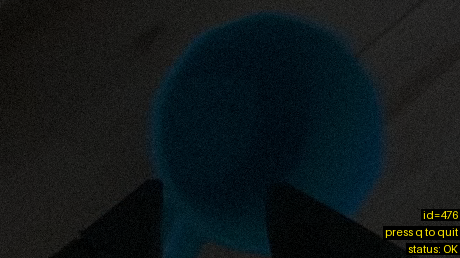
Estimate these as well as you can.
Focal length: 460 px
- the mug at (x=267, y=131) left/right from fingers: 3.8 centimeters to the right.
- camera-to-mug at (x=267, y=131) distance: 24.1 centimeters.
